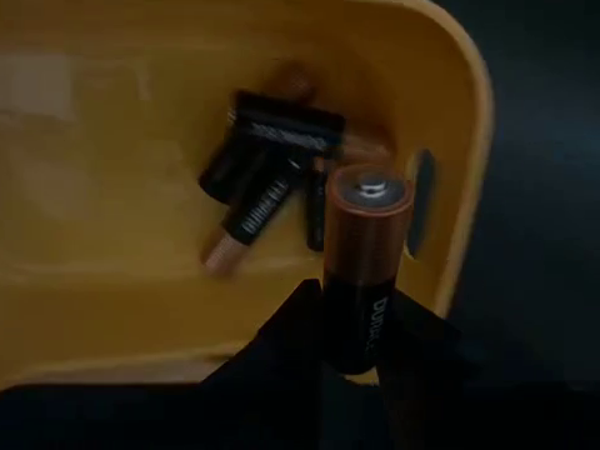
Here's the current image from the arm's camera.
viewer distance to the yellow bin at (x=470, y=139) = 9.3 centimetres
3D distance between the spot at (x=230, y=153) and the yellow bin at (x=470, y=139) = 7.2 centimetres
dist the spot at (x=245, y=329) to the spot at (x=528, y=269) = 15.4 centimetres
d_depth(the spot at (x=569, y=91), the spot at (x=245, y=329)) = 2.8 centimetres
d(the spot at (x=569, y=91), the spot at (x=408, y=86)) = 10.2 centimetres
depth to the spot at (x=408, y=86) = 10.8 centimetres
